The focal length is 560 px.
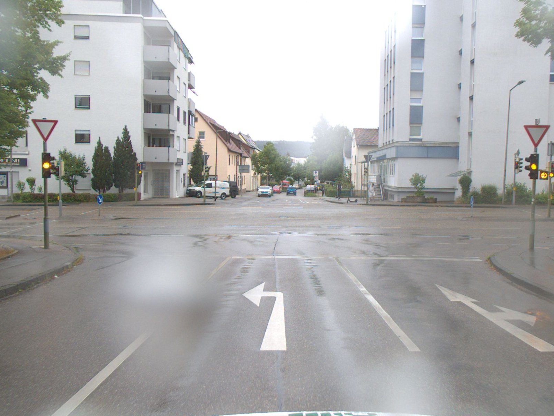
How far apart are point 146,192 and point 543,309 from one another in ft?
150

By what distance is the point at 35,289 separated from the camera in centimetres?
1026

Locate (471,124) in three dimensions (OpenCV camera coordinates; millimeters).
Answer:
(15960, -6537, 45171)

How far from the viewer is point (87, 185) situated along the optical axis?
48192 mm

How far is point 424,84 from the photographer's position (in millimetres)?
48800

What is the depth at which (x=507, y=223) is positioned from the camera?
95.1 feet

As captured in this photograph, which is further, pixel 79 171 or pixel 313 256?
pixel 79 171

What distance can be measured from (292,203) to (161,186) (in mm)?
14982

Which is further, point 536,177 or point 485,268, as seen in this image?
point 536,177

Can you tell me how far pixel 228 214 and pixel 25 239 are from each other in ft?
55.3

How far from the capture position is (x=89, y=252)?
18.3 meters

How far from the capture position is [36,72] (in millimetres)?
16237

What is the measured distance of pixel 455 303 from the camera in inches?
336

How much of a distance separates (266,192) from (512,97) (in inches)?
1619

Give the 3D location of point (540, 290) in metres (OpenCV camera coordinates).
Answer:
(4.65, 1.39, 9.68)

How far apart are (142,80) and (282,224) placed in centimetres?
2499

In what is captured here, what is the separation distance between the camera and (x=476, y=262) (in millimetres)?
14071

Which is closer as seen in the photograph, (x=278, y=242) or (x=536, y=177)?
(x=278, y=242)

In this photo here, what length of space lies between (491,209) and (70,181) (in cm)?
3205

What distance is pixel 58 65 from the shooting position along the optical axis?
18.1m

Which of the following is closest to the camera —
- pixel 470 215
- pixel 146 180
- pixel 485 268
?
pixel 485 268

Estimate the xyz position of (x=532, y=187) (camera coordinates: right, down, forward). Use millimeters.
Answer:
(20359, -1591, 43604)

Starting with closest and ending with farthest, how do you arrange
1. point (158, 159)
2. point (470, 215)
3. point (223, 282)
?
1. point (223, 282)
2. point (470, 215)
3. point (158, 159)
